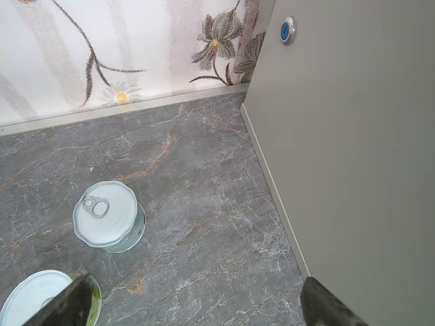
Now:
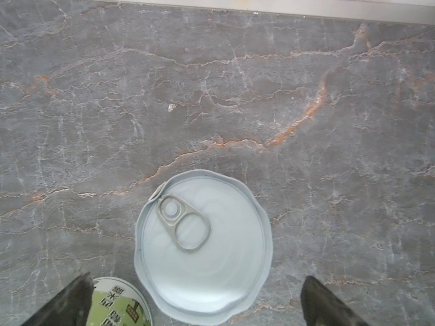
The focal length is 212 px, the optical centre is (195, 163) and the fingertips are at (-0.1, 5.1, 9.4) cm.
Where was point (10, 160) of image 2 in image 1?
out of view
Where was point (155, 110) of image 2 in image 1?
[83, 173]
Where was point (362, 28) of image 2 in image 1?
[181, 106]
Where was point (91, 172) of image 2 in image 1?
[48, 218]
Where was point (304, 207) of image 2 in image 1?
[173, 193]
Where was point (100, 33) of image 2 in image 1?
[44, 145]
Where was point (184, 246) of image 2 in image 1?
[98, 216]
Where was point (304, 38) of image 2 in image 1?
[155, 117]
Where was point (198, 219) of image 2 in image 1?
[102, 203]
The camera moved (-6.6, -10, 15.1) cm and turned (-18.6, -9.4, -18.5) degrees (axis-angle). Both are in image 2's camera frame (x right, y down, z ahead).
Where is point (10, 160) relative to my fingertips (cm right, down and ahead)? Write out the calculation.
In image 1: out of view, so can't triangulate
Estimated depth ≈ 18.5 cm
Right of the camera = (x - centre x) · depth / focal length = (10 - 195) · 18.5 / 212 = -16.1 cm
Down from the camera = (y - centre y) · depth / focal length = (160 - 163) · 18.5 / 212 = -0.3 cm
From the fingertips = (right, down, depth) - fingertips = (-16.1, -0.3, 18.5) - (-0.1, 5.1, 9.4) = (-16.0, -5.4, 9.1) cm
Between the fingers? no
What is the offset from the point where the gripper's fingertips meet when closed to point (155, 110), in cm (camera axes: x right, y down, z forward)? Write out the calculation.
In image 1: (83, 173)
Lens distortion: small, but non-square pixels can throw off triangulation
Estimated depth ≈ 18.9 cm
Right of the camera ≈ -3.5 cm
Down from the camera ≈ -4.4 cm
From the fingertips = (right, down, depth) - fingertips = (-3.5, -4.4, 18.9) - (-0.1, 5.1, 9.4) = (-3.4, -9.5, 9.5) cm
Between the fingers? no
